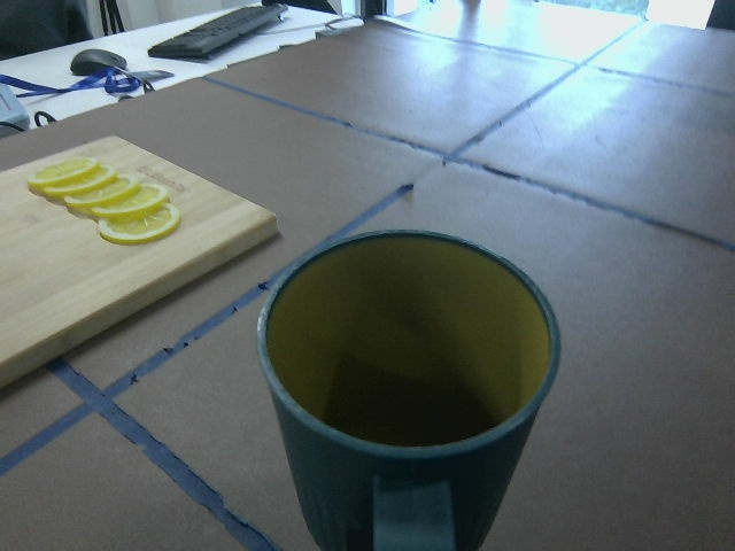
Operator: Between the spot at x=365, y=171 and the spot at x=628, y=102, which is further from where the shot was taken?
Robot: the spot at x=628, y=102
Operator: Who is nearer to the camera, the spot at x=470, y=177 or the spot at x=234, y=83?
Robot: the spot at x=470, y=177
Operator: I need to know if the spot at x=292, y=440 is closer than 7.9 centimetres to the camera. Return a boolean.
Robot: false
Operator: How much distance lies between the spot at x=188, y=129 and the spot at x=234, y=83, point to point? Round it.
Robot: 16 centimetres
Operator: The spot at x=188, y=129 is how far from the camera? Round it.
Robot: 60 centimetres
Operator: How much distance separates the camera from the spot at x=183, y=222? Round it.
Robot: 41 centimetres
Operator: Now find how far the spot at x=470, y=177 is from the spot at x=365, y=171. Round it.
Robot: 10 centimetres
